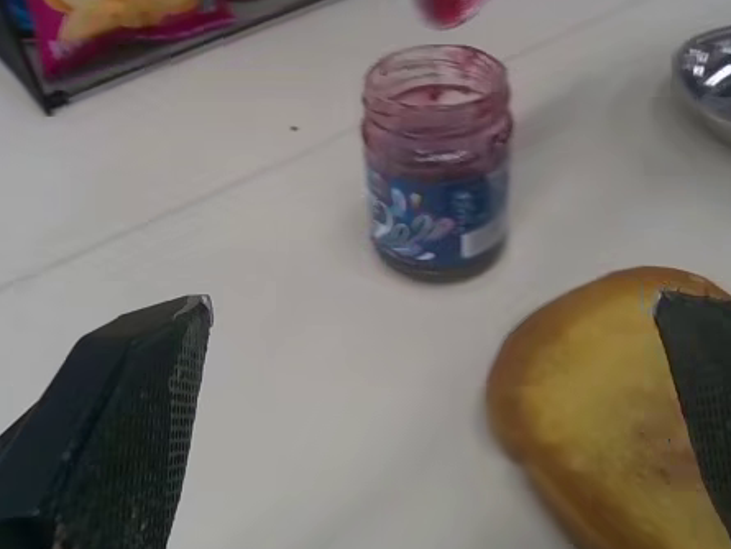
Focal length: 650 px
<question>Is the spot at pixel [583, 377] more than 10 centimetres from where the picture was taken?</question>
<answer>Yes</answer>
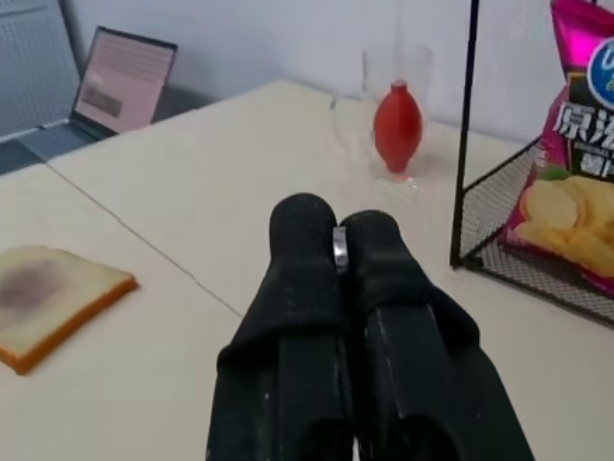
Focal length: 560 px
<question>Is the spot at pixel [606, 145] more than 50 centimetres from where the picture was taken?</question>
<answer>No</answer>
